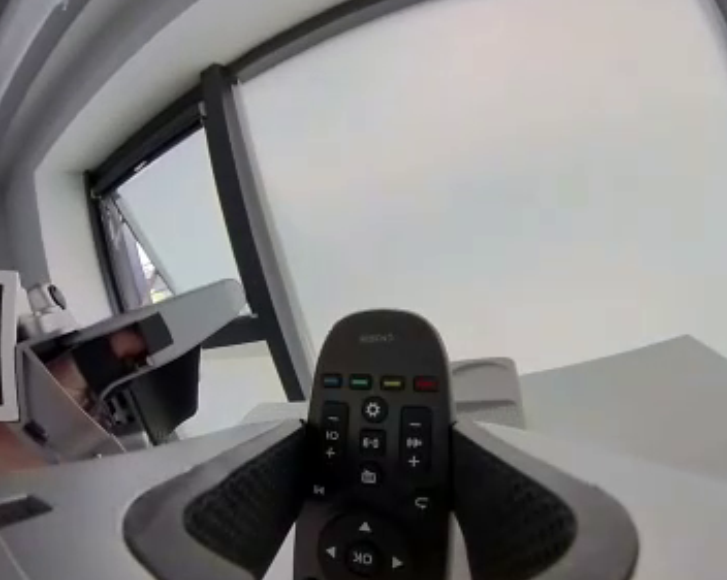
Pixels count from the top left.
the black remote control at (368, 508) z distance from camera - 3.8 inches
larger camera distance the spot at pixel (89, 221) or the spot at pixel (451, 108) - the spot at pixel (89, 221)
the spot at pixel (424, 523) camera range - 3.7 inches
more distant of the spot at pixel (345, 387) / the spot at pixel (343, 209) - the spot at pixel (343, 209)
closer one (the spot at pixel (558, 188), the spot at pixel (348, 162)) - the spot at pixel (558, 188)
estimated 3D distance, the spot at pixel (348, 162) to the black remote control at (368, 508) - 35.7 inches
